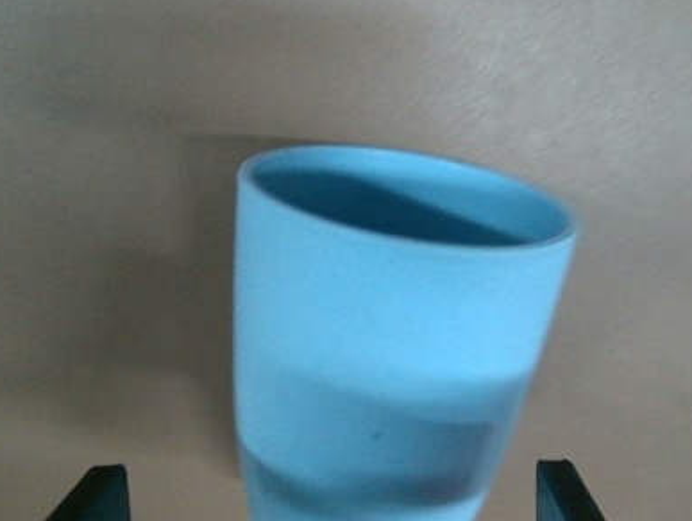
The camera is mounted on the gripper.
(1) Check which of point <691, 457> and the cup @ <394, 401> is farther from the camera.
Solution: point <691, 457>
